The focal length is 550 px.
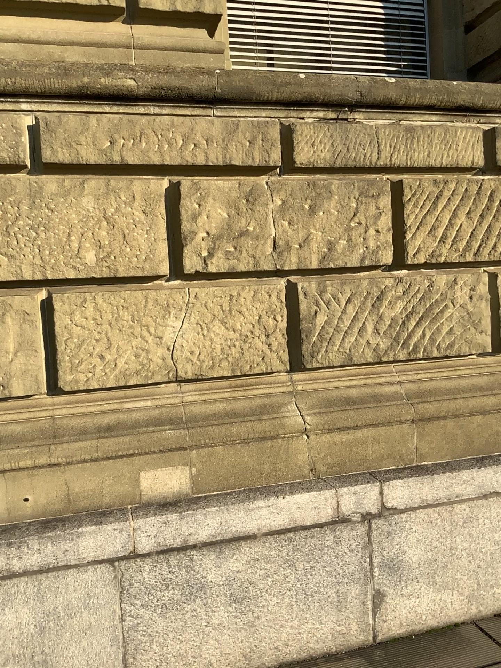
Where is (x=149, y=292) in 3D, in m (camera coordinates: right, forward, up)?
(-0.47, 2.57, 0.16)

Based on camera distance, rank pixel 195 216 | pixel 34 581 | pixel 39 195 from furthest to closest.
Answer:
pixel 195 216
pixel 39 195
pixel 34 581

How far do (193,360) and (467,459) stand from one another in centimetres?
154

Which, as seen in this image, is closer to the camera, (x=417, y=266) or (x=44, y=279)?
(x=44, y=279)

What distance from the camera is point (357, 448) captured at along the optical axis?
277cm

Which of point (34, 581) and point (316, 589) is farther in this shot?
point (316, 589)

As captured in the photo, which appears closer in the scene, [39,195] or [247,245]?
[39,195]

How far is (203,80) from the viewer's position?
8.57ft

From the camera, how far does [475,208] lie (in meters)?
3.00

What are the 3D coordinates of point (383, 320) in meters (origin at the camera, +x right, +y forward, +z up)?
(0.70, 2.91, 0.03)

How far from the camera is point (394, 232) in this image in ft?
9.43

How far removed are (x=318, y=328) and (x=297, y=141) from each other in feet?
3.09

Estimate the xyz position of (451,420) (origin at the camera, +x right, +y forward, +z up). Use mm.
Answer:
(1061, 2912, -491)

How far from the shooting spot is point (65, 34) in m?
2.59

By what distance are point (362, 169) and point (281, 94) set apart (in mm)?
555

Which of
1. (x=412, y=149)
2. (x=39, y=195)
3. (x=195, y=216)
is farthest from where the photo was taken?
(x=412, y=149)

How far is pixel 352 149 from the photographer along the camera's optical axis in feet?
9.27

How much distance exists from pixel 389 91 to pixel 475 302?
1205 millimetres

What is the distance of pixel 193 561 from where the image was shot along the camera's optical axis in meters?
2.43

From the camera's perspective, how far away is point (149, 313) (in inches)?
102

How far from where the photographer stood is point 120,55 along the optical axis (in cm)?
259

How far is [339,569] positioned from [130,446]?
1.13m

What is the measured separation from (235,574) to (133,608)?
46cm
